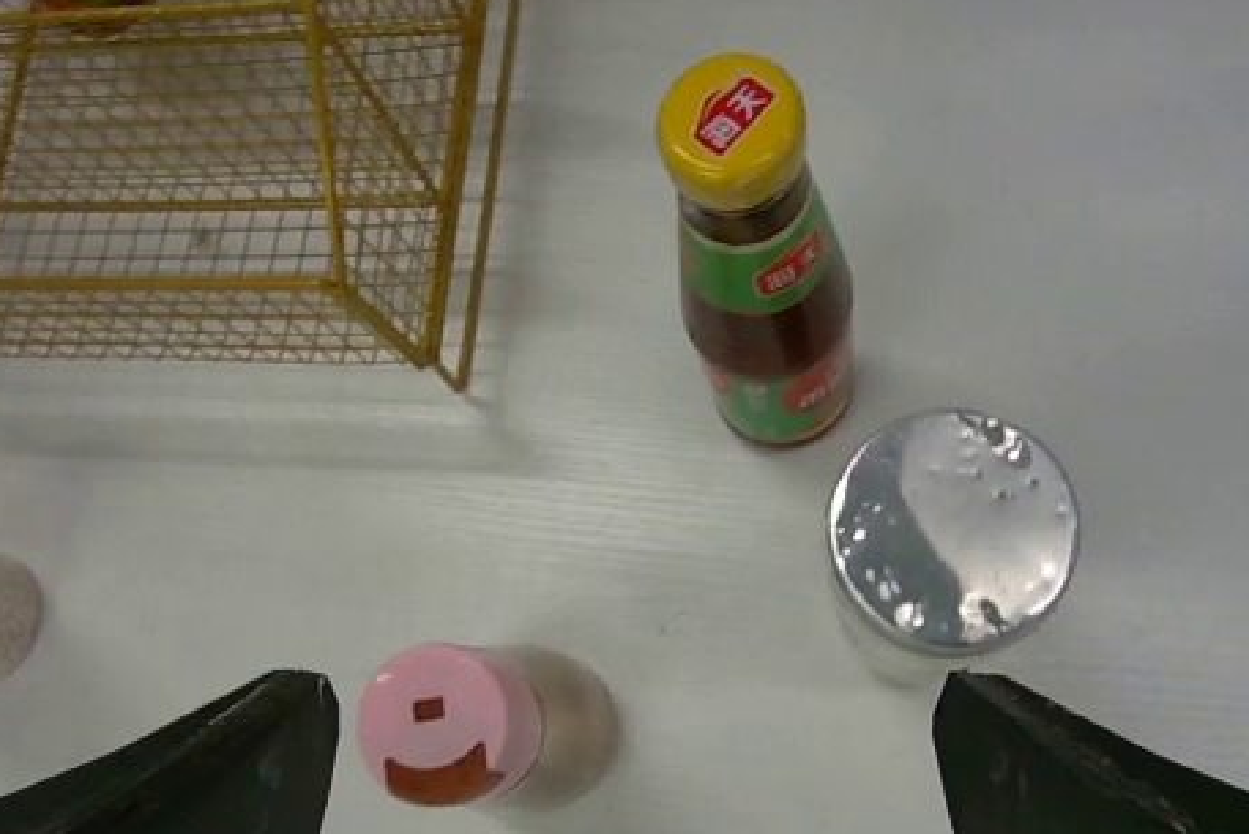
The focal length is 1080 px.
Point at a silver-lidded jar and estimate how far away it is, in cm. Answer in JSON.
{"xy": [952, 509], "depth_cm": 24.9}
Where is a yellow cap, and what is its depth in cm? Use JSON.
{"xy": [733, 124], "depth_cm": 23.3}
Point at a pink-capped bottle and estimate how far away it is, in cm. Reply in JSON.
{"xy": [509, 725], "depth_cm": 30.7}
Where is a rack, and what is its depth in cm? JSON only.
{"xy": [241, 168], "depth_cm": 48.0}
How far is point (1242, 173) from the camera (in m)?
0.40
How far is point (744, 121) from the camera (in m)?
0.23
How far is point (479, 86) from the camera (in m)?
0.47
